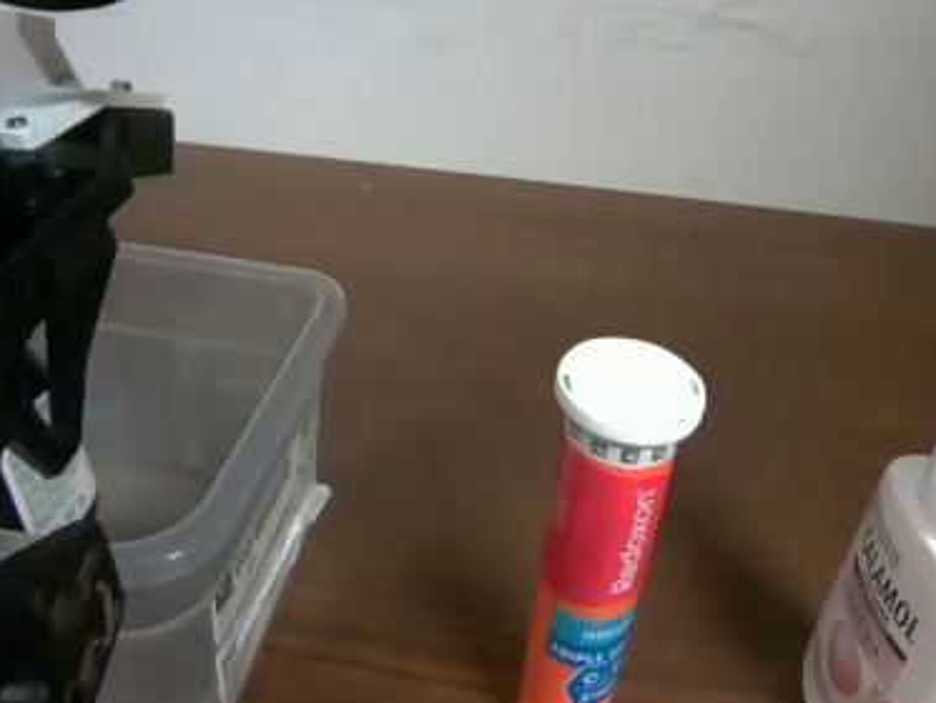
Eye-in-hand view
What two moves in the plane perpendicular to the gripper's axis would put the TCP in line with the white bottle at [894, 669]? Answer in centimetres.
10 centimetres to the right; 12 centimetres down
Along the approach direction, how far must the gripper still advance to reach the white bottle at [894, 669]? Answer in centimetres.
8 centimetres
